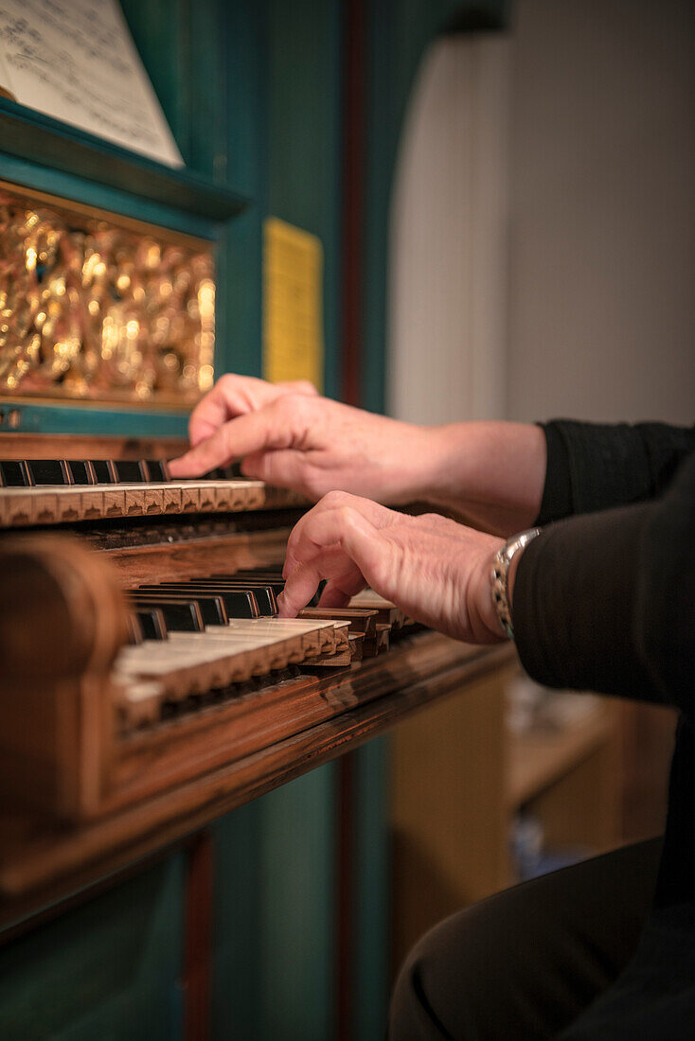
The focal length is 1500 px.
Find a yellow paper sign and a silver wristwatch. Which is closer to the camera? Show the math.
Yellow paper sign: at (292, 304), depth ≈ 154.1 cm
Silver wristwatch: at (502, 576), depth ≈ 84.0 cm
Depths: 84.0 < 154.1
Closer to the camera: silver wristwatch
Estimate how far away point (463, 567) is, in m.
0.862
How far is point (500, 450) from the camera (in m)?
1.117
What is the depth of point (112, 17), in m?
1.232
